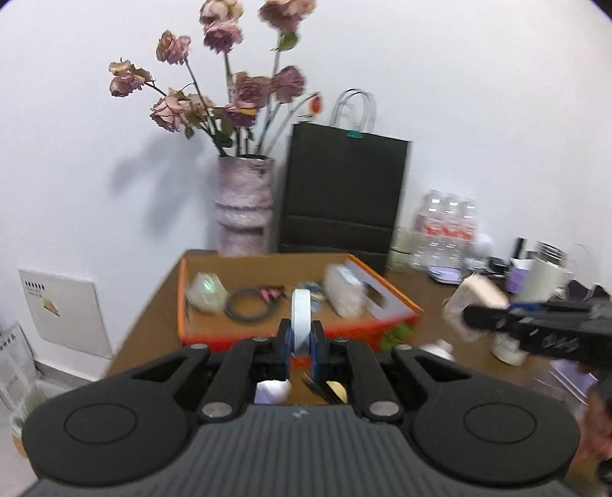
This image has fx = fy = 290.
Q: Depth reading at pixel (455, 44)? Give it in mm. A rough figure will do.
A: about 545mm
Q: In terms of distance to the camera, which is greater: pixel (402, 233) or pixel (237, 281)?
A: pixel (402, 233)
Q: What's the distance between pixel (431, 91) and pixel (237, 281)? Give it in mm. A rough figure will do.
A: about 666mm
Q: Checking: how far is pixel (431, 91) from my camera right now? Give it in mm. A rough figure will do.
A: about 601mm
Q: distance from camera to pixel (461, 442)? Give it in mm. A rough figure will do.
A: about 43mm
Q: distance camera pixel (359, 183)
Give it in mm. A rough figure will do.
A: about 587mm
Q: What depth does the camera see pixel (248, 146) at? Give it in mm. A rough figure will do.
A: about 528mm
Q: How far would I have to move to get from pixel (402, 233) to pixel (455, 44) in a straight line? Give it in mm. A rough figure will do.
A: about 581mm
